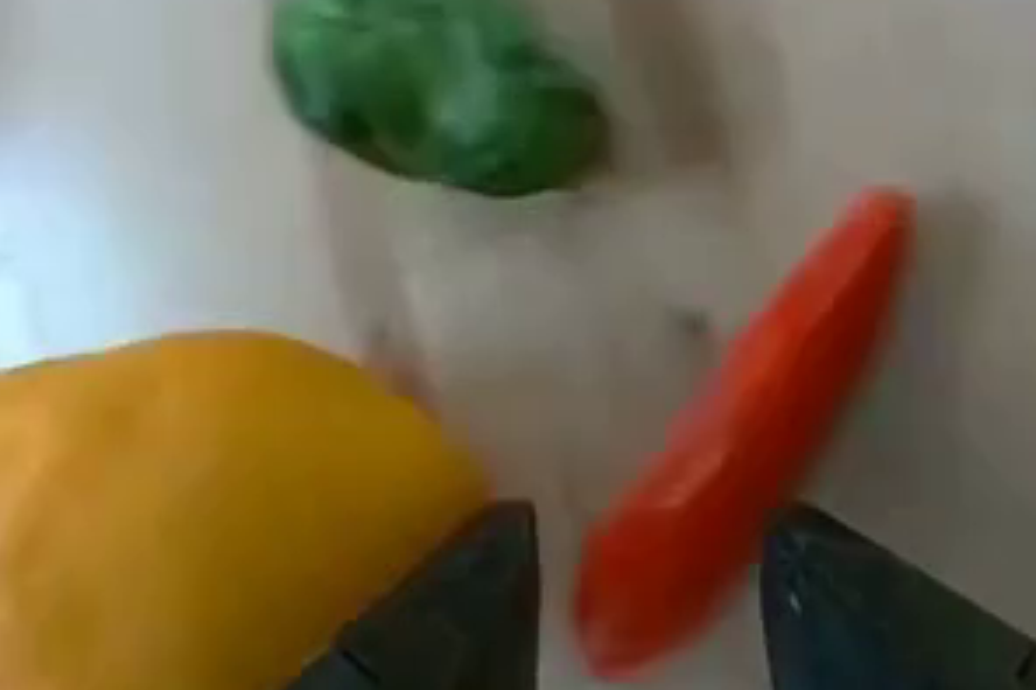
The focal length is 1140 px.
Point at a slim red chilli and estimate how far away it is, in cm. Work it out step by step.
Pixel: (747, 425)
Edge pixels: (585, 662), (916, 223)
Apparent size = sqrt((916 - 585)^2 + (662 - 223)^2) = 550 px
True size: about 5.5 cm
Distance = focal length * true size / apparent size = 1140 * 5.5 / 550 = 11.4 cm
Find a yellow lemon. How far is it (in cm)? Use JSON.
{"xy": [117, 548], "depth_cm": 9.3}
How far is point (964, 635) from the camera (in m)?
0.074
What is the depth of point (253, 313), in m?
0.146
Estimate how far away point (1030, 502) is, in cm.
10.8
